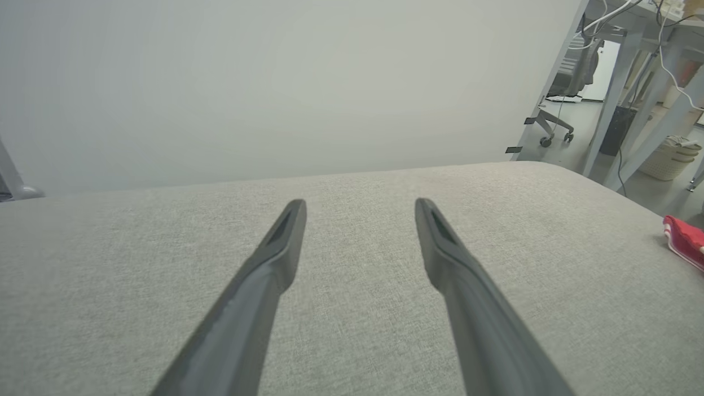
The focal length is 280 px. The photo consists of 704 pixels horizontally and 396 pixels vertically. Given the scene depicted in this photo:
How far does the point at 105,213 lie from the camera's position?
0.908 ft

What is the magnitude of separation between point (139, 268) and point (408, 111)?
1.920 ft

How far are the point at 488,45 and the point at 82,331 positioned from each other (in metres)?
0.79

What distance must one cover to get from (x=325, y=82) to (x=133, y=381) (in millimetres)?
522

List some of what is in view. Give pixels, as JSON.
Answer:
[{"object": "basket", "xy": [669, 157]}]

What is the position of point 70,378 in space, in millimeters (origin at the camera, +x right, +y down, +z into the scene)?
(-165, 106, 149)

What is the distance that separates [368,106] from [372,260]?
1.424 feet

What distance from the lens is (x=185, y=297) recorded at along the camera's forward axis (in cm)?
20.2

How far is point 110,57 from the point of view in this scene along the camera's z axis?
41.2 centimetres

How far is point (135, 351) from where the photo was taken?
16.7 centimetres

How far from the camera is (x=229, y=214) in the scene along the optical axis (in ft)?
0.96

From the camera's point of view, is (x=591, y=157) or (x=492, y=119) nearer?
(x=492, y=119)

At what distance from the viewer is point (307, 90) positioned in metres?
0.54

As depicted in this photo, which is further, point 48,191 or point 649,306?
point 48,191

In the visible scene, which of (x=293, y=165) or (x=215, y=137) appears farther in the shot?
(x=293, y=165)

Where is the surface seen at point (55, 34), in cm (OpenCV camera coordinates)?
(-45.2, -24.9, 37.2)

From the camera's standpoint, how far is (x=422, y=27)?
1.774 feet

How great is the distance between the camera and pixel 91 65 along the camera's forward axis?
0.41 metres
